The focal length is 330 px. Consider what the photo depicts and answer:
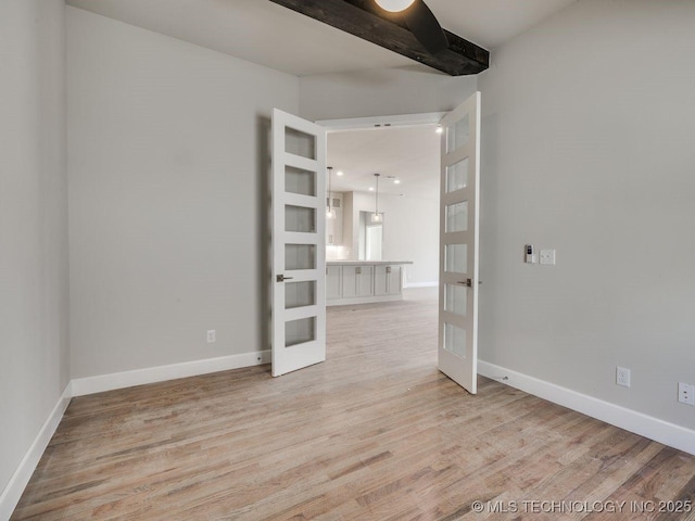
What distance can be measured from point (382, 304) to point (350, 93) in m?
5.09

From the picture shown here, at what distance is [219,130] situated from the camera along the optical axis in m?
3.14

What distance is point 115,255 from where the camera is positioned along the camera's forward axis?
2.71m

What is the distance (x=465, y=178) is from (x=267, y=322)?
241cm

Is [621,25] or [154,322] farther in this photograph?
[154,322]

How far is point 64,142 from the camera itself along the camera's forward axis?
8.08ft

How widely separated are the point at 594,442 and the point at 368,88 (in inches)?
136

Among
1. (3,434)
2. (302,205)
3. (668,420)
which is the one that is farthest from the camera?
(302,205)

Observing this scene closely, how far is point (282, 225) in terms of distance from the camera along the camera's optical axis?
309 centimetres

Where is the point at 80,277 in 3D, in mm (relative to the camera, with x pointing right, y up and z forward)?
(-2106, -133, 2596)

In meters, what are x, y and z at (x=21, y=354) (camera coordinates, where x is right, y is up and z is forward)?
(-1.59, -0.46, 1.60)

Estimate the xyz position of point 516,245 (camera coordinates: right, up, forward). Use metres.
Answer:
(1.47, 0.13, 2.86)

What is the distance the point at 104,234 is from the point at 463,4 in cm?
331

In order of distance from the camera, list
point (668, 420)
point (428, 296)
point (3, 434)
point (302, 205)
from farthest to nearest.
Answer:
1. point (428, 296)
2. point (302, 205)
3. point (668, 420)
4. point (3, 434)

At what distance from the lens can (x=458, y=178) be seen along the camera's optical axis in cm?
308

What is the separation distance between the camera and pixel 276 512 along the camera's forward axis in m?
1.46

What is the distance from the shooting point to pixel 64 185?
2.46m

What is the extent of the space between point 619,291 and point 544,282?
492mm

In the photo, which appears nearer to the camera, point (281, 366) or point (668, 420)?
point (668, 420)

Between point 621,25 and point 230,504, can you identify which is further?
point 621,25

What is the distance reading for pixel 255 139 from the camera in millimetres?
3328

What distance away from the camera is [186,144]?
9.79ft

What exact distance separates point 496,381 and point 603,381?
2.81 ft
